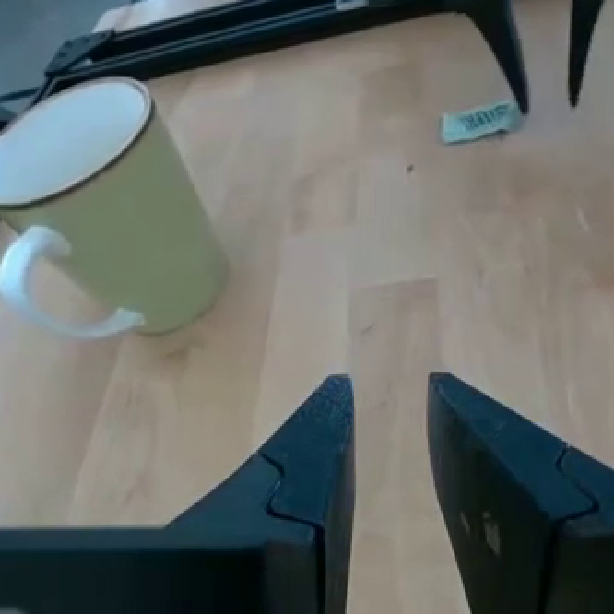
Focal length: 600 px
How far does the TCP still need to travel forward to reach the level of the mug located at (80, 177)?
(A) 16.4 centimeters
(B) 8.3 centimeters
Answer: (A) 16.4 centimeters
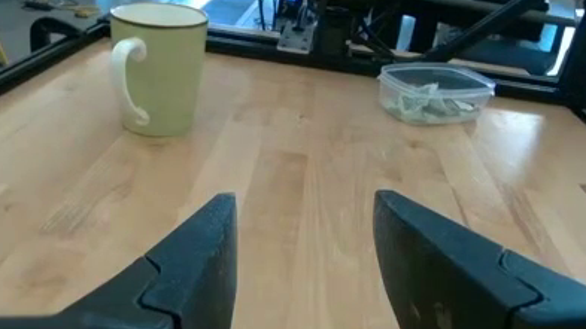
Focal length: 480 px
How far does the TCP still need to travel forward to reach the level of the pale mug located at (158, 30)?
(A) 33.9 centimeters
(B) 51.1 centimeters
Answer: (A) 33.9 centimeters
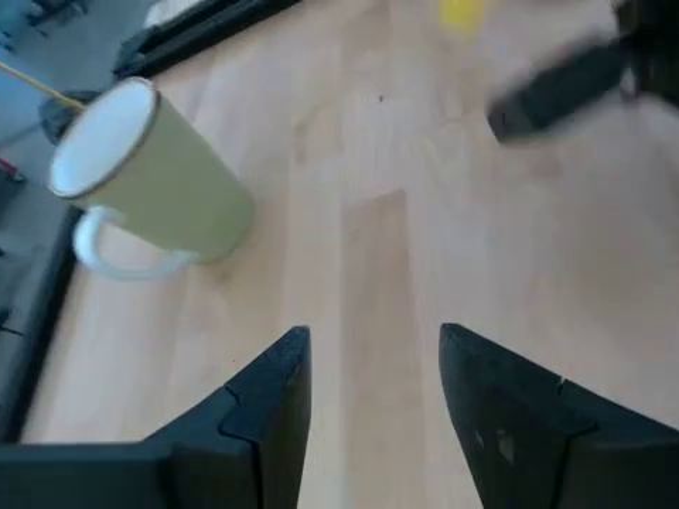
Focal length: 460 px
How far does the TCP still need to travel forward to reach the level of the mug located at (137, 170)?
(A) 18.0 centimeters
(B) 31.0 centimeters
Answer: (A) 18.0 centimeters
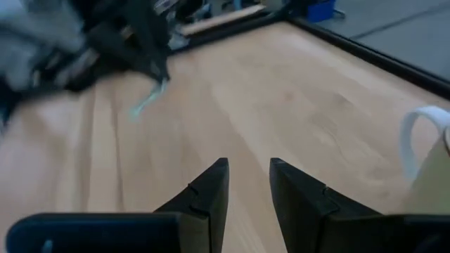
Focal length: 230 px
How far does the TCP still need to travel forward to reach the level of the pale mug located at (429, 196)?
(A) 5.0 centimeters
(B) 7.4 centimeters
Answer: (A) 5.0 centimeters
